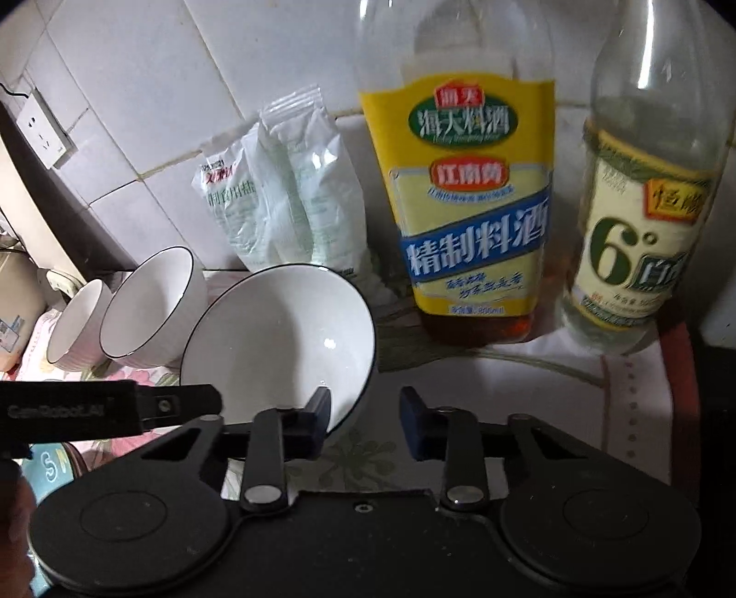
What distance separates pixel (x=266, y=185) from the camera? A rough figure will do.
Around 7 inches
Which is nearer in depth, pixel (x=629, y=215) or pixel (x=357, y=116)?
Pixel (x=629, y=215)
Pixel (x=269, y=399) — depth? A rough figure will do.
Around 8 inches
